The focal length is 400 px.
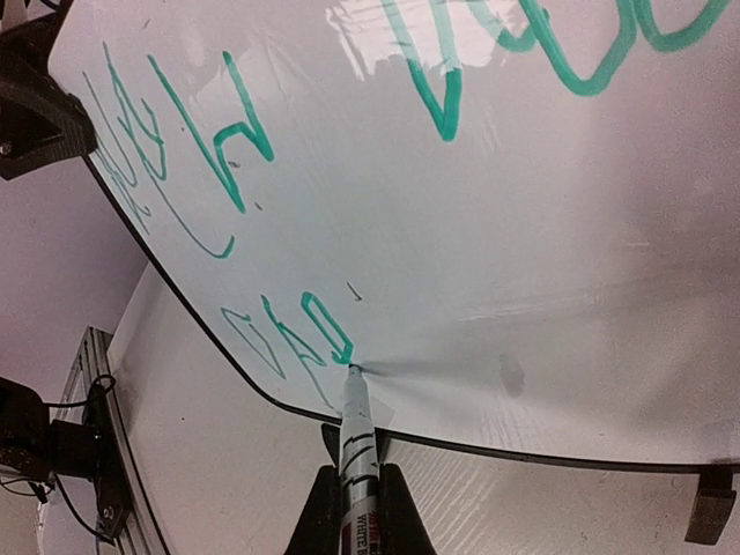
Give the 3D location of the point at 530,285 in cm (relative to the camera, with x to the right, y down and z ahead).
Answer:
(3.7, 0.1, 8.2)

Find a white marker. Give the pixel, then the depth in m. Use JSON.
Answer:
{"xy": [360, 434], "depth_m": 0.103}

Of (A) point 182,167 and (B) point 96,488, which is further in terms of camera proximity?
(B) point 96,488

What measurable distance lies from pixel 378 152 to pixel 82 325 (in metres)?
0.572

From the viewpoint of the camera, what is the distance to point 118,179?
0.136 meters

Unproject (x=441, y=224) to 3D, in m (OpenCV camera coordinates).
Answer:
(0.017, -0.012, 0.083)

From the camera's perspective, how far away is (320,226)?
10.1 cm

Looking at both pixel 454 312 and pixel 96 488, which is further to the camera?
pixel 96 488

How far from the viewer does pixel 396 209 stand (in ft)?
0.283

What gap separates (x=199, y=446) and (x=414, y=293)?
0.266m

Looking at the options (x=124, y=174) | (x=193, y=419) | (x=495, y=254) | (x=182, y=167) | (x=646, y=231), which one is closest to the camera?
(x=646, y=231)

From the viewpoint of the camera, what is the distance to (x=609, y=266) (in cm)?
6.9

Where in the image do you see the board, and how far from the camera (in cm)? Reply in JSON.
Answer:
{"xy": [544, 266], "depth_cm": 7.7}

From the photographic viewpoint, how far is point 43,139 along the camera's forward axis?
134 mm

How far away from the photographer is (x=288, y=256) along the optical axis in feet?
0.378

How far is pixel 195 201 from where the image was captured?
119 mm

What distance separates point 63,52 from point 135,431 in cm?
38.4

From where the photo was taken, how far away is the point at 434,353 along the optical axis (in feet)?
0.375

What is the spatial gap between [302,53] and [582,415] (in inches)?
4.68
